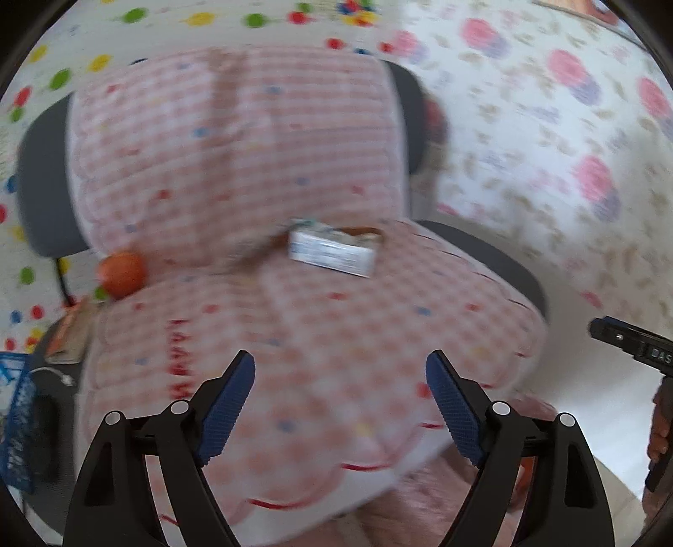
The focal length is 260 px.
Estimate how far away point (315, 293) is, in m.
0.30
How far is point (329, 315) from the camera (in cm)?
27.1
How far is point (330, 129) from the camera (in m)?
0.37
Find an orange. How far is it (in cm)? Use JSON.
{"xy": [121, 274], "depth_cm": 27.3}
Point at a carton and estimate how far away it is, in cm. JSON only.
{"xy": [332, 250], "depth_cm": 33.4}
